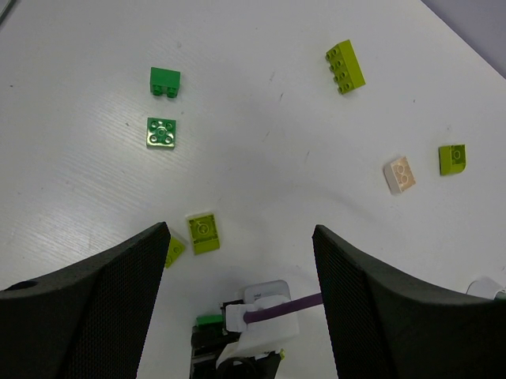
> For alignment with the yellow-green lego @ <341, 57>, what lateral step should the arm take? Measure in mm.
120mm to the right to line up with the yellow-green lego @ <341, 57>.
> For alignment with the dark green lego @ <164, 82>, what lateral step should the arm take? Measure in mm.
94mm to the left to line up with the dark green lego @ <164, 82>.
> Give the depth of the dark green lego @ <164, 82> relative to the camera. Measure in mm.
About 339mm.
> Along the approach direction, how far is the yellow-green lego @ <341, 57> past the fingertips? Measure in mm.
About 314mm, forward only.
